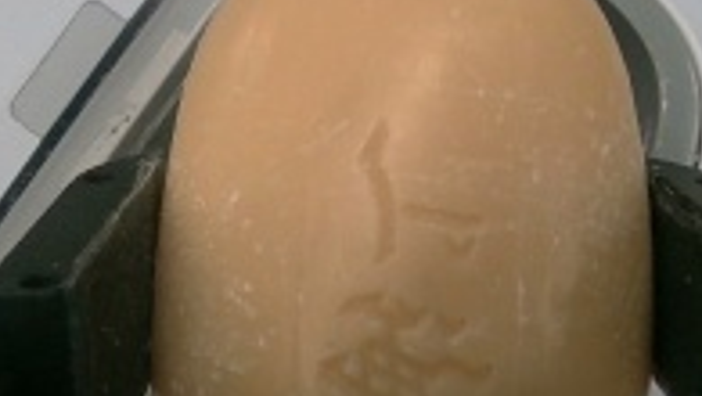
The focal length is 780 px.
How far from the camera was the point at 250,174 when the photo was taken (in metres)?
0.085

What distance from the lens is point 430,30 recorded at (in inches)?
3.41

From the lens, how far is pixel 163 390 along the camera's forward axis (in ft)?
0.290

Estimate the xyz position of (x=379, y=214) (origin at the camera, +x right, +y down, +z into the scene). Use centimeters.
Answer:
(0.3, 0.2, 8.0)

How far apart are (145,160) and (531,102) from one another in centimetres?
4.7

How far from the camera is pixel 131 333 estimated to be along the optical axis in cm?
8.6

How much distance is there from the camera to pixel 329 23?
8.9 centimetres

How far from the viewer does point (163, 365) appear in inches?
3.48

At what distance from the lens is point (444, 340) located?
78mm

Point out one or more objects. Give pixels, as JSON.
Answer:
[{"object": "white oval dish", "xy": [664, 52]}]

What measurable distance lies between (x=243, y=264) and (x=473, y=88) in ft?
0.102

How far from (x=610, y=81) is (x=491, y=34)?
18 mm

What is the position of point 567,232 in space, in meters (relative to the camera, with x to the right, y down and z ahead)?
(0.023, 0.004, 0.084)

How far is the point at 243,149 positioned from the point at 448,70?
24 mm

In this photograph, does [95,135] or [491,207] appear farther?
[95,135]

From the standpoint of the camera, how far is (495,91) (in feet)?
0.280
